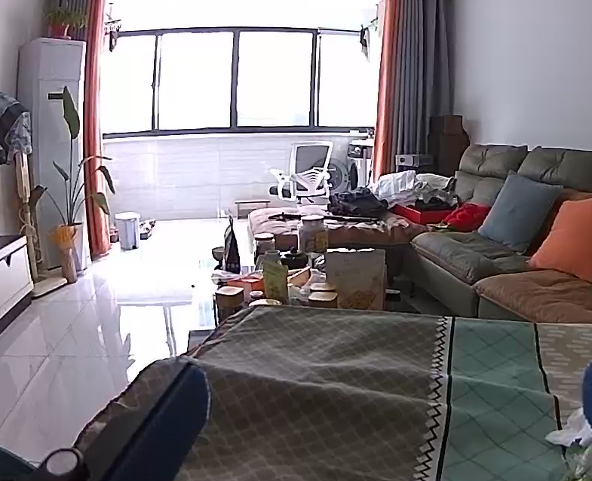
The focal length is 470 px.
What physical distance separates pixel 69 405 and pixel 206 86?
3.958m

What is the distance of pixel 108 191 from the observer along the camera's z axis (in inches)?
147.14

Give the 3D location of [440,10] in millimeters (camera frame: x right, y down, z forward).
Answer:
(1155, -1983, 3505)

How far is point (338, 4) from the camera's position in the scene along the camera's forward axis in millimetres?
4201

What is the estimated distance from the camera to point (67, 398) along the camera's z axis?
1602mm

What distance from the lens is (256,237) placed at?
6.527ft

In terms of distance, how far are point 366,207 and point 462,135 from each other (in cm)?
116.9

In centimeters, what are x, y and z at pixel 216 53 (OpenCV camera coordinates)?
(-93.4, -200.0, 474.3)

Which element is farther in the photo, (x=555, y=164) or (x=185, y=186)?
(x=185, y=186)

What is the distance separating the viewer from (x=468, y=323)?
42.8 cm

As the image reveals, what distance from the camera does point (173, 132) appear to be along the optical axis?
4.780m

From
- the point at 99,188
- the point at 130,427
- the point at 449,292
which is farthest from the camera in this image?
the point at 99,188

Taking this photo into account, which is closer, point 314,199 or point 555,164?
point 555,164

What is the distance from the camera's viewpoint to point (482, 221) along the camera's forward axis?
7.817 ft

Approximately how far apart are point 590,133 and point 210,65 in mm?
3924

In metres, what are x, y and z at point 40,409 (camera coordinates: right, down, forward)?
(-1.009, 0.625, 1.496)

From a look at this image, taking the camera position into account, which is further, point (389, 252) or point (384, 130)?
point (384, 130)

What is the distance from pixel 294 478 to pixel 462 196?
2.779 m

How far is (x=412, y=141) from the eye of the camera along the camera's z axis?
366.6 centimetres

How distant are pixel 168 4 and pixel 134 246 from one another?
2.363 metres

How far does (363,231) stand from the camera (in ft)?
7.893

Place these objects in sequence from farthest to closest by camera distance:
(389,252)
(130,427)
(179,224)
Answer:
(179,224) > (389,252) > (130,427)

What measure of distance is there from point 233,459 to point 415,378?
0.154 metres
